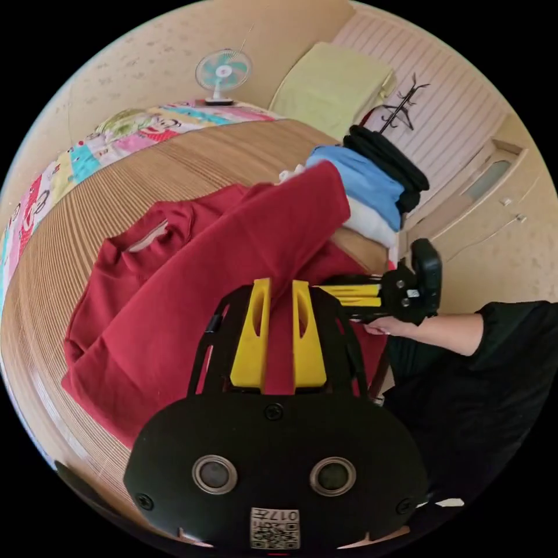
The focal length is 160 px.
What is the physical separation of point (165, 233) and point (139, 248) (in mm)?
50

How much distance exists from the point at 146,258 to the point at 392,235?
0.56 metres

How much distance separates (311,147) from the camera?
23.81 inches

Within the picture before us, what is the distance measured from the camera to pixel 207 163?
13.63 inches

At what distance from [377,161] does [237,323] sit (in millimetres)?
687

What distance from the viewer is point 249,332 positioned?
8.2cm

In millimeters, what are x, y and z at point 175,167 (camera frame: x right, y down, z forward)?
(-277, -300, 307)

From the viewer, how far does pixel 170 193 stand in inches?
10.57

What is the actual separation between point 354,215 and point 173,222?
0.39m

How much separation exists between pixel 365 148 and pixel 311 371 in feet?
2.29

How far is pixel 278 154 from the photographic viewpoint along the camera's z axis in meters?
0.47

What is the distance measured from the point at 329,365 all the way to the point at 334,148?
0.65 metres

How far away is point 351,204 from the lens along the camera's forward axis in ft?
1.12

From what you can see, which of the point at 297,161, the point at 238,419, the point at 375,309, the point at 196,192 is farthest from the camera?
the point at 297,161

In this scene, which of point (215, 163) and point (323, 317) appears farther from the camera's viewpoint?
point (215, 163)

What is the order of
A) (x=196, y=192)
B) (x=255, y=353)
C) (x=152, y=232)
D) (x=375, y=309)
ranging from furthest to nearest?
1. (x=196, y=192)
2. (x=152, y=232)
3. (x=375, y=309)
4. (x=255, y=353)

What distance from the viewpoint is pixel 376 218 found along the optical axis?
358mm

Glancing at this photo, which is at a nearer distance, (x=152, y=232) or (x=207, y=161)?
(x=152, y=232)

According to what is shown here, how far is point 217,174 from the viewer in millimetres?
336

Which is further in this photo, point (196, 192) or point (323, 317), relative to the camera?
point (196, 192)

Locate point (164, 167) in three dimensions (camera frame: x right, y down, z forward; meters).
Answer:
(-0.307, -0.302, 0.297)

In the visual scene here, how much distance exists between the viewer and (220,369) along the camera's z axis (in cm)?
6.5

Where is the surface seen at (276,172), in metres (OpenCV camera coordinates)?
(-0.016, -0.321, 0.411)
